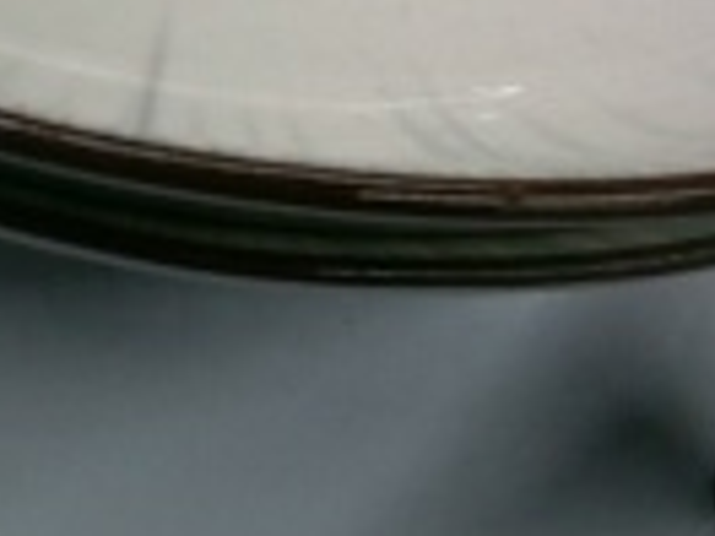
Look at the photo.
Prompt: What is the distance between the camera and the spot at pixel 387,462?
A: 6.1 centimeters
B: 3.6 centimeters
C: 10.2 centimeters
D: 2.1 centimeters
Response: C

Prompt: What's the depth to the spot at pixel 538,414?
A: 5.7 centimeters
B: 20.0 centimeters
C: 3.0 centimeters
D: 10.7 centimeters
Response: D

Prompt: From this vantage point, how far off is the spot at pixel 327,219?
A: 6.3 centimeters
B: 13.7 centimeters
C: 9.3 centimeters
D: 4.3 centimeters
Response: A

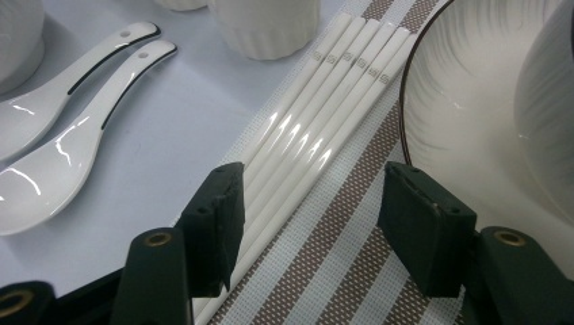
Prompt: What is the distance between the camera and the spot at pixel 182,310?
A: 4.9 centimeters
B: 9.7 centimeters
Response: A

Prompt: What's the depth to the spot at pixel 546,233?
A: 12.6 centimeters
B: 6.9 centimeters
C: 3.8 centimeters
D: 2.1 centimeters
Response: A

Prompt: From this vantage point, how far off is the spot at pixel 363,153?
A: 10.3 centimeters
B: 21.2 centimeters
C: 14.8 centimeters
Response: C

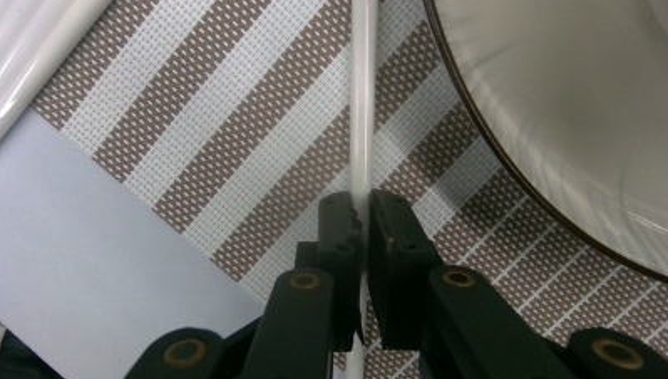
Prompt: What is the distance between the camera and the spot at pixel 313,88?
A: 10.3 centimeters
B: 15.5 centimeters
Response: A

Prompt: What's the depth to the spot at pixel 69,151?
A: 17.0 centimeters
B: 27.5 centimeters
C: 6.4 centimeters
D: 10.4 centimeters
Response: D

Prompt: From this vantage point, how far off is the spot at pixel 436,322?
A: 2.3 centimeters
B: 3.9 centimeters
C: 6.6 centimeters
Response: C

